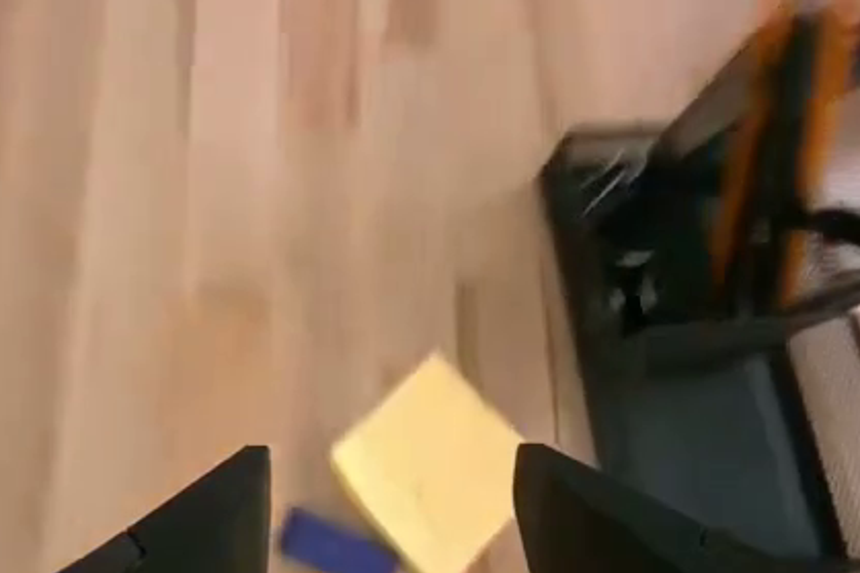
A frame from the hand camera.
Straight-line from the fingertips, is the small blue block at (317, 543) further than 30 cm away?
=> no
Take the small blue block at (317, 543) as the reference point: in the frame, is the yellow sticky note up or down from it?
=> up
Say left or right: where is the gripper relative to the yellow sticky note in the picture?
=> left
